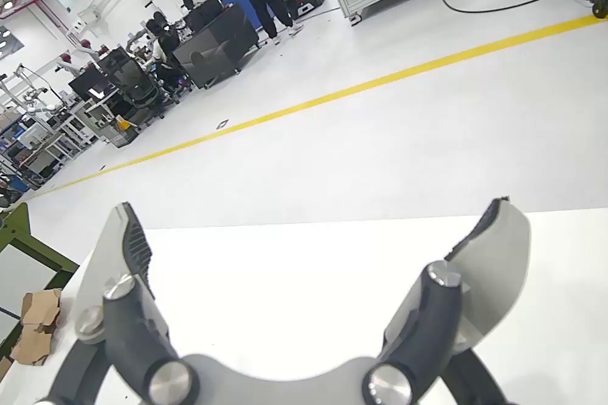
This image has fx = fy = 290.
Which of the green white cabinet and the carton is at the greater distance from the camera?
The green white cabinet.
how long the carton is?
6 in.
